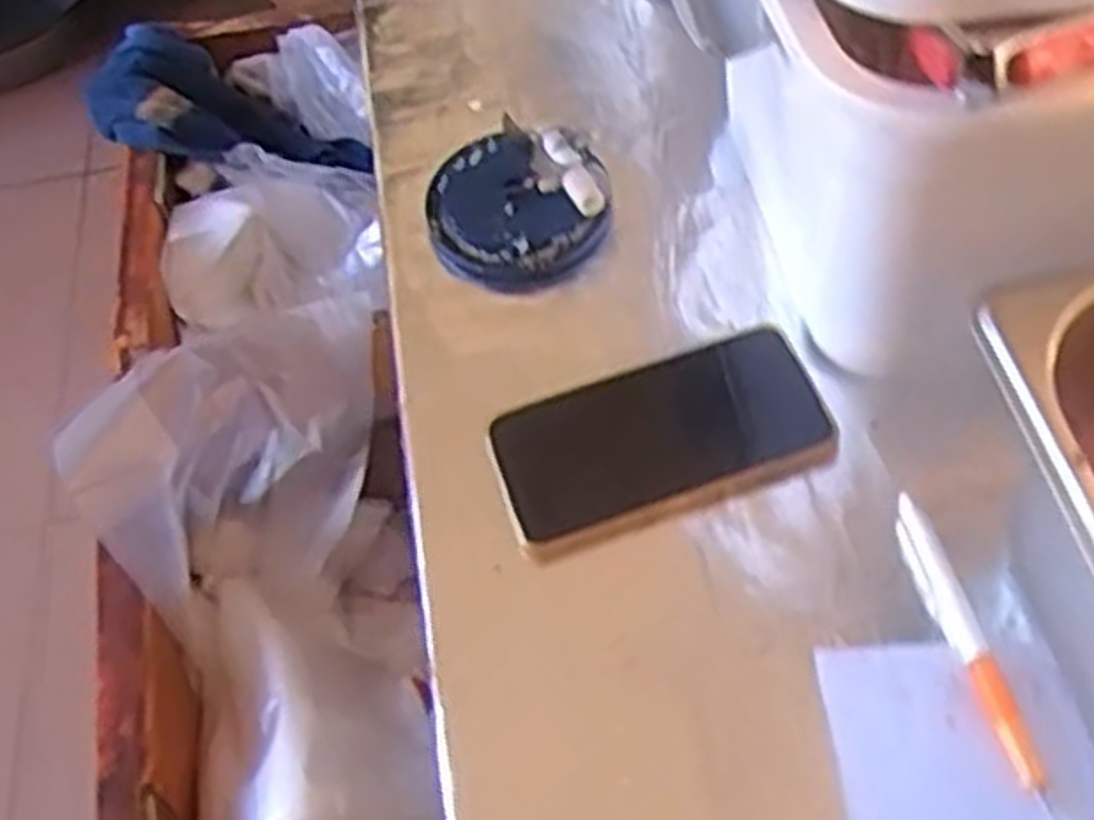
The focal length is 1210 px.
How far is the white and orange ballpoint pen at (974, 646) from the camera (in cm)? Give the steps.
Opposite edges: (896, 504), (1042, 795)
True span across the view ≈ 13.7 cm
Apparent span = sqrt((1042 - 896)^2 + (795 - 504)^2) = 326 px
Depth = focal length * true span / apparent span = 1210 * 13.7 / 326 = 50.8 cm
